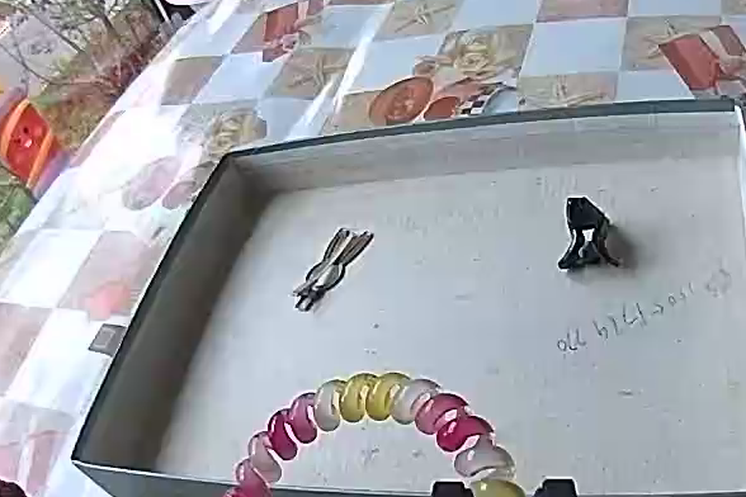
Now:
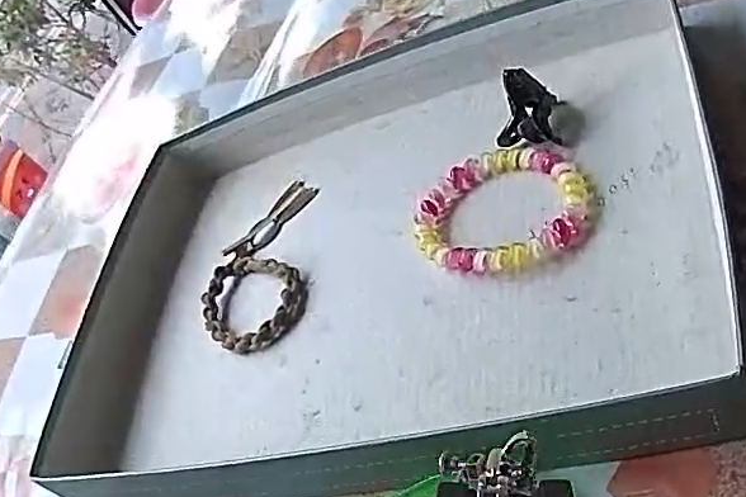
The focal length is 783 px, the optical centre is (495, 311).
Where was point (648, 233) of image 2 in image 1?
[699, 347]
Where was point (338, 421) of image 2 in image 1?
[397, 463]
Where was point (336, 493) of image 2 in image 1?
out of view
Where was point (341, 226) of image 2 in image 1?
[408, 279]
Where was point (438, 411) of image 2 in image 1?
hidden
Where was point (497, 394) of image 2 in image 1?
[555, 466]
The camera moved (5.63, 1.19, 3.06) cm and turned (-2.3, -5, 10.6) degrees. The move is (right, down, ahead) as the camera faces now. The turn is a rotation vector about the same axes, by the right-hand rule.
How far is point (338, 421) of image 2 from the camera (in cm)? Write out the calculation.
Match in image 1: (397, 463)
Lens distortion: small
With the camera's turn undone = (397, 463) rotated by (2.3, 5, -10.6) degrees = (492, 439)
Disparity in x = 492 − 338 = 154 px
Pixels from centre = 492 − 495 = -3 px
Depth = (focal length × move right − pixels from centre × move ahead) ÷ disparity = (783 × 5.63 − (-3) × 3.06) ÷ 154 = (4408.29 − (-9.18)) ÷ 154 = 4417.47 ÷ 154 = 28.7 cm
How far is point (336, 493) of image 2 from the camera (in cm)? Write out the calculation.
Match in image 1: out of view, so can't triangulate
Estimated depth ≈ 26.2 cm
